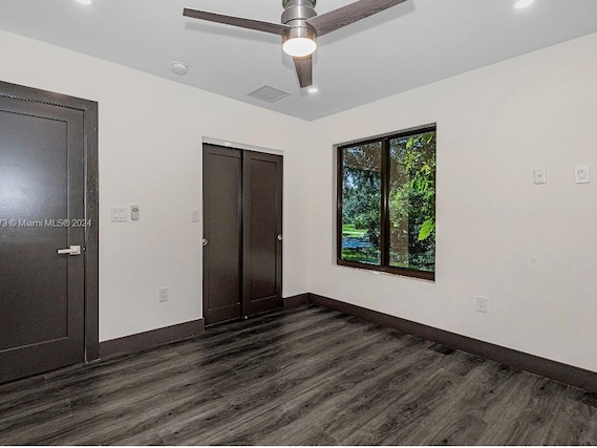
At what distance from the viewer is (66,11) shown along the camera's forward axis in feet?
7.05

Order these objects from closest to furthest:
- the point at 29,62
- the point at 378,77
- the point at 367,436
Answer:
the point at 367,436
the point at 29,62
the point at 378,77

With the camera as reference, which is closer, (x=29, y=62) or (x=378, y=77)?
(x=29, y=62)

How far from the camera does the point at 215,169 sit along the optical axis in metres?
3.69

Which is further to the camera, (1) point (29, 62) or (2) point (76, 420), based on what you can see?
(1) point (29, 62)

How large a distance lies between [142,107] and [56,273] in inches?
66.4

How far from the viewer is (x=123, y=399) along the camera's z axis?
7.25 feet

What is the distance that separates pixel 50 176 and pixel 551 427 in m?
4.00

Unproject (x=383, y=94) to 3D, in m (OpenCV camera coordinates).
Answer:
(0.96, -1.46, 3.58)

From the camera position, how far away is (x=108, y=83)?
2.87m

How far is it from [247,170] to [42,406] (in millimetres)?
2845

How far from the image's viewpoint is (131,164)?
3.00 metres

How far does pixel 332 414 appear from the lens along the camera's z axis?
2.06m

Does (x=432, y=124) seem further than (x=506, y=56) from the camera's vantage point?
Yes

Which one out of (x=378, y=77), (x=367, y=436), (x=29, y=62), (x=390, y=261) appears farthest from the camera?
(x=390, y=261)

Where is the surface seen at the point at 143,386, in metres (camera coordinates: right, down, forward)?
(-1.17, 1.23, 2.38)

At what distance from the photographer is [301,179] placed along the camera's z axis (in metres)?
4.53

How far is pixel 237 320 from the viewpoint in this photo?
3899mm

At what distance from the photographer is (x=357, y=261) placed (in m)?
4.20

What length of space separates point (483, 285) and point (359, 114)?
2.38 metres

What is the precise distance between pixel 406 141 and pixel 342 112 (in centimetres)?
97

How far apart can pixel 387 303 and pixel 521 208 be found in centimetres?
169

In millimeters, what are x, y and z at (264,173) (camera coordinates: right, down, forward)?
(-439, -661, 4143)
